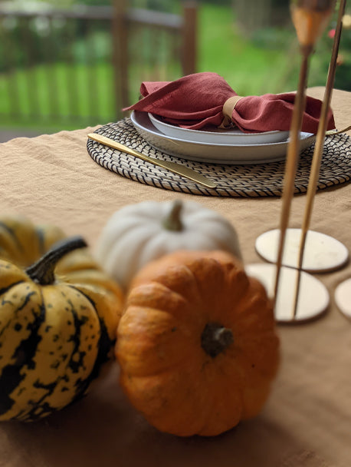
[INFO] physical length of the round wooden coaster near (313, 253): 9.9cm
[INFO] the white dinner plate near (213, 149) actual length: 22.2cm
[INFO] the round wooden coaster near (313, 253) vs the gold knife farther: the gold knife
